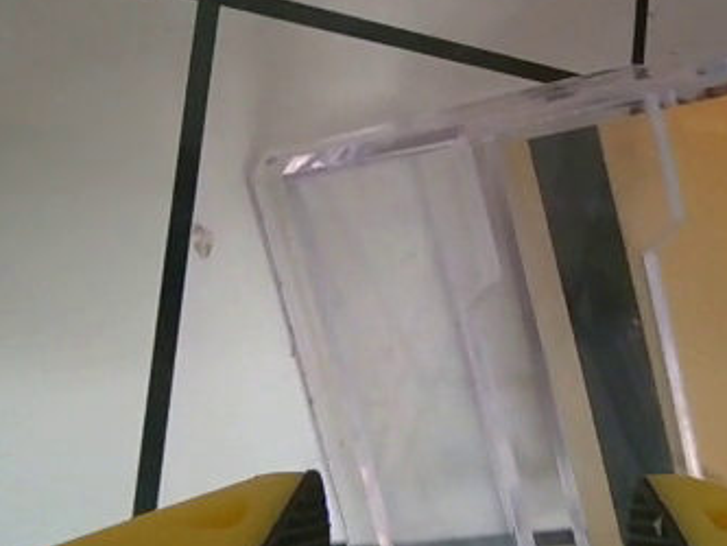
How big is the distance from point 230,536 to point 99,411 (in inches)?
3.12

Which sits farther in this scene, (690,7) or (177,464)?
(690,7)

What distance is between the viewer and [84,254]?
0.488 ft

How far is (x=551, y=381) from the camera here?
0.186 meters

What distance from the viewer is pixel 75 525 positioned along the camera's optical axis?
151 mm

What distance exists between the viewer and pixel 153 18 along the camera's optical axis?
151 mm

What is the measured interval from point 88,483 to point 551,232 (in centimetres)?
9.0

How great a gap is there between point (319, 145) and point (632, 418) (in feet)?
0.253

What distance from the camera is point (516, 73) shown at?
0.181 meters

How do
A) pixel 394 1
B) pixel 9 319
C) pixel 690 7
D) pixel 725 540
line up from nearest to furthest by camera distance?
pixel 725 540
pixel 9 319
pixel 394 1
pixel 690 7

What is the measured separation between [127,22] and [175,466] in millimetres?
77

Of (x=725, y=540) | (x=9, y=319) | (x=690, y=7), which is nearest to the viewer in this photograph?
(x=725, y=540)

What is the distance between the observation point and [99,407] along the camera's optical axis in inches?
5.96

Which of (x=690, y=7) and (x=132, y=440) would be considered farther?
(x=690, y=7)

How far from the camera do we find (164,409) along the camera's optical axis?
15.6 cm

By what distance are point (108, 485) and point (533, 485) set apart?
86 millimetres

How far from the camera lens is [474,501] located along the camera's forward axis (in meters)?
0.181

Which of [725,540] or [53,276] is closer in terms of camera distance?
[725,540]

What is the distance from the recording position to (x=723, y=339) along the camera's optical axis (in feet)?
0.470

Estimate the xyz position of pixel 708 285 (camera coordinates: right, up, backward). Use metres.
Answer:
(0.059, -0.002, -0.142)

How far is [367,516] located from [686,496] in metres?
0.099

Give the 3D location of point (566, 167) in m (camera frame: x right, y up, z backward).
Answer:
(0.037, 0.019, -0.152)

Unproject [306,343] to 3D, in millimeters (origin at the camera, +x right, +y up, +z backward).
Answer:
(-10, -13, -165)
